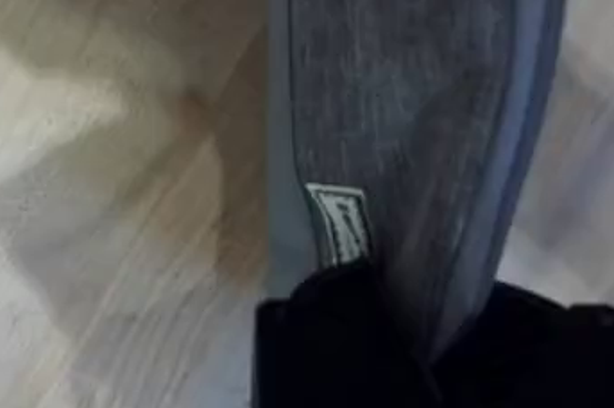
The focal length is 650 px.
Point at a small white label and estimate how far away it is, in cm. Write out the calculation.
Location: (341, 201)
Edges: (333, 186), (358, 259)
Size in pixels = √((358 − 333)² + (259 − 186)²) = 77 px
Physical size ≈ 2.2 cm
Distance from the camera = focal length × physical size / size in pixels = 650 × 2.2 / 77 = 18.6 cm
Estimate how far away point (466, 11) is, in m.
0.15
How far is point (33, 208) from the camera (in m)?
0.22
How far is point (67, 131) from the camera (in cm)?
21.7
